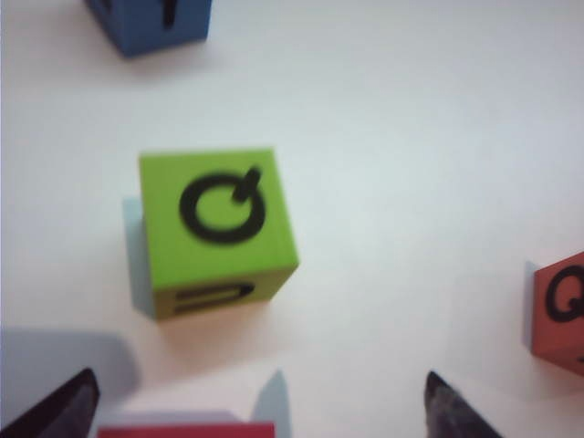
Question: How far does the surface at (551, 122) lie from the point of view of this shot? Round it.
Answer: 0.31 m

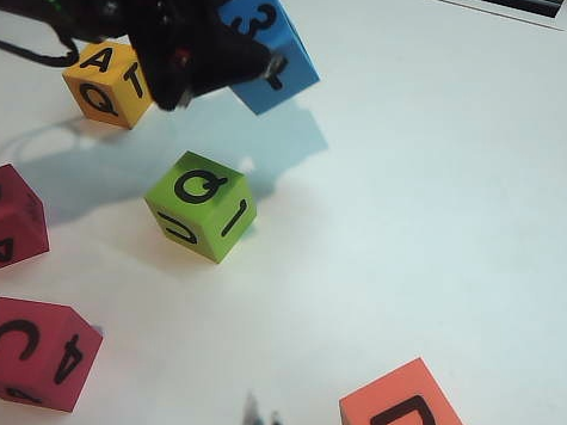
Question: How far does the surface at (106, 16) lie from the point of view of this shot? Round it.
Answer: 0.27 m

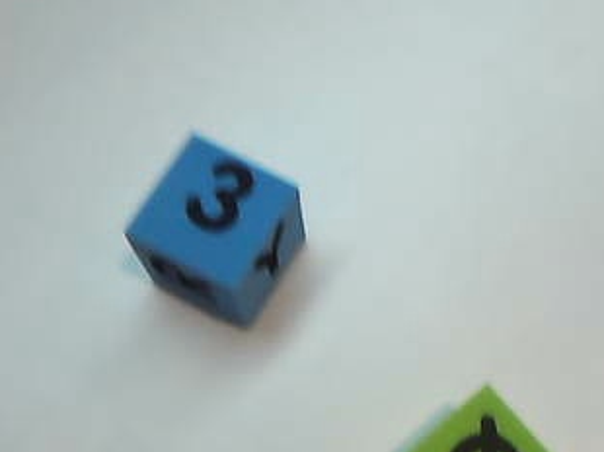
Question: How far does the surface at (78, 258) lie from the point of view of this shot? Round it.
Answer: 0.41 m

